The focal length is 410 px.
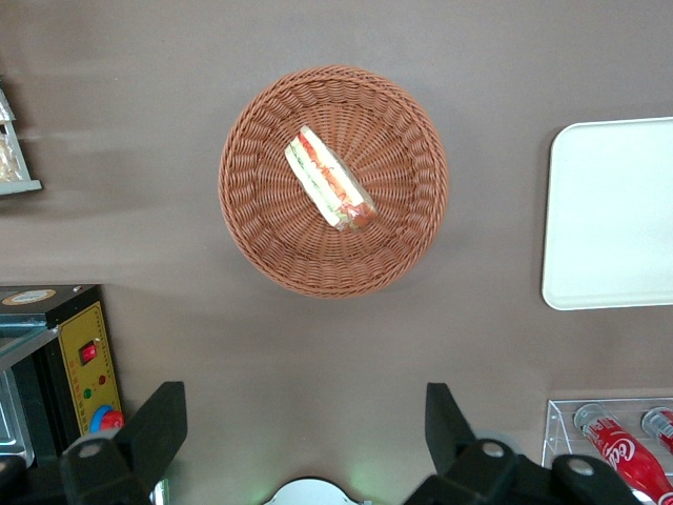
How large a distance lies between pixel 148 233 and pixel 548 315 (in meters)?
0.610

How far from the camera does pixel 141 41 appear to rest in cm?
53.3

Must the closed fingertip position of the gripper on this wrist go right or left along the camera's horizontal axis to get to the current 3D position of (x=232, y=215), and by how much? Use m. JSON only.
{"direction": "left", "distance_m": 0.127}

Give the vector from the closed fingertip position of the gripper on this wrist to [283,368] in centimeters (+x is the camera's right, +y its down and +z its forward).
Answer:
(-7.7, 12.4, 48.7)

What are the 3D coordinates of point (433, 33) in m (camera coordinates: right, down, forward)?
(0.121, -0.289, 0.520)

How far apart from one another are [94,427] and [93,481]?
618mm

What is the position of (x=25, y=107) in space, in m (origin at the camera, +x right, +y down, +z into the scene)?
(-0.432, -0.207, 0.559)

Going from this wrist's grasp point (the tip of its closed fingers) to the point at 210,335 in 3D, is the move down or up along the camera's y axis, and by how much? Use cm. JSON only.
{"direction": "down", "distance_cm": 6.8}

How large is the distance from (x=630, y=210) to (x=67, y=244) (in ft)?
2.688

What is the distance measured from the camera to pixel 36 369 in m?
0.506

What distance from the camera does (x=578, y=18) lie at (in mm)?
512

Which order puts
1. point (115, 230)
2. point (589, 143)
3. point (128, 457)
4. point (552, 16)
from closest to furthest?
point (128, 457)
point (552, 16)
point (589, 143)
point (115, 230)

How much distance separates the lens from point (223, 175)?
520mm

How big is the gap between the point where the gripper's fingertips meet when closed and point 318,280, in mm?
403

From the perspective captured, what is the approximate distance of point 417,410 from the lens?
2.175ft

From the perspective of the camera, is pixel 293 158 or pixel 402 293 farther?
pixel 402 293

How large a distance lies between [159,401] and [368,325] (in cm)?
51.1

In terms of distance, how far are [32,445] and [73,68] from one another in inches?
19.77

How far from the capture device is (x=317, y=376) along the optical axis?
652 mm

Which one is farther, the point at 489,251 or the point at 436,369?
the point at 436,369

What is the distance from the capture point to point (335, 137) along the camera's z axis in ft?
1.756

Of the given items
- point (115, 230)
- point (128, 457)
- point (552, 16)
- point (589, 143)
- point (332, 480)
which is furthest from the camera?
point (332, 480)

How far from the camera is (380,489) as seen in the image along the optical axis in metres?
0.706

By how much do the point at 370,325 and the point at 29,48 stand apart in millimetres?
602

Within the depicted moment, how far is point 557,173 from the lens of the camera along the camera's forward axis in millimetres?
557

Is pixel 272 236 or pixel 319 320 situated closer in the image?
pixel 272 236

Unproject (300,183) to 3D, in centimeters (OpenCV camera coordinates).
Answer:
(-4.8, -9.2, 50.3)
